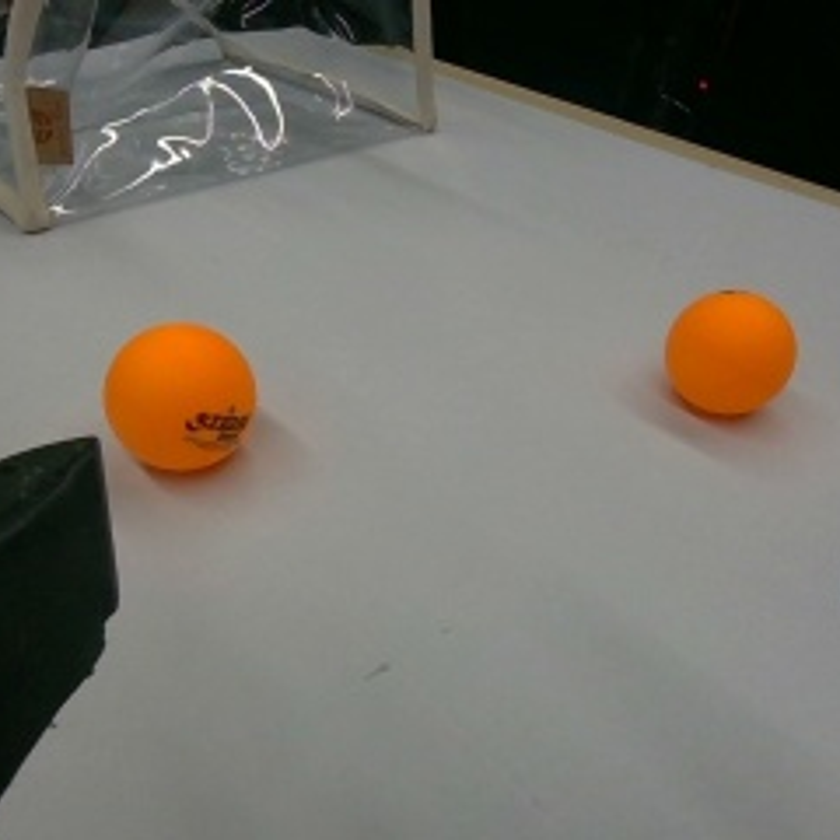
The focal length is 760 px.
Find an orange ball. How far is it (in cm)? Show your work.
Pixel: (183, 383)
Endpoints: (147, 331), (213, 462)
Span in the image = sqrt((213 - 147)**2 + (462 - 331)**2) = 147 px
Real span ~ 3.8 cm
Depth = focal length * real span / span in the image = 760 * 3.8 / 147 = 19.6 cm
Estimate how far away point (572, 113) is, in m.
0.59
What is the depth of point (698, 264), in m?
0.35
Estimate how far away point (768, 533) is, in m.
0.21
